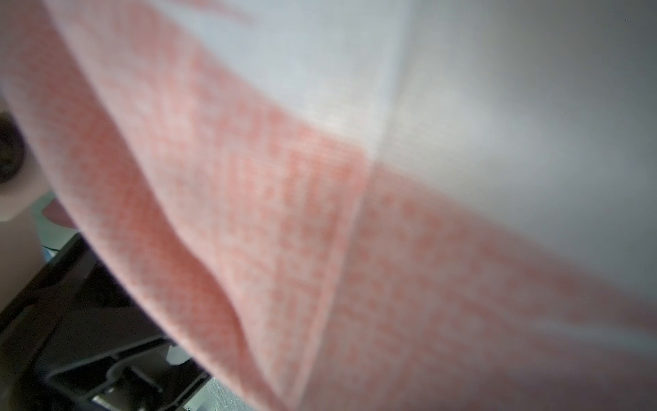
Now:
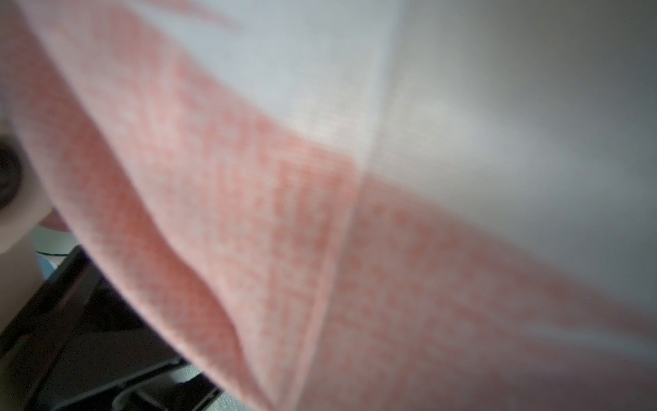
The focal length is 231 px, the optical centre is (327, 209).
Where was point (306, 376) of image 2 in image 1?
[313, 370]
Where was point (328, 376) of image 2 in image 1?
[335, 370]
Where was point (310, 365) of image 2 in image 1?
[317, 359]
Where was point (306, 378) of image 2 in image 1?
[313, 373]
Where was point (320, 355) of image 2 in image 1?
[327, 349]
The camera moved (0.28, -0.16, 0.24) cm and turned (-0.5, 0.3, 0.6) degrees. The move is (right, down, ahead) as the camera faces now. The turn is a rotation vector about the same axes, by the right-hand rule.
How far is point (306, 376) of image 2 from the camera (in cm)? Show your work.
In image 1: (313, 370)
Lens distortion: small, but non-square pixels can throw off triangulation
Depth by eye ≈ 9.0 cm
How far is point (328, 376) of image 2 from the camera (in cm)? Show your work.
In image 1: (335, 370)
Lens distortion: small, but non-square pixels can throw off triangulation
Depth by eye ≈ 8.9 cm
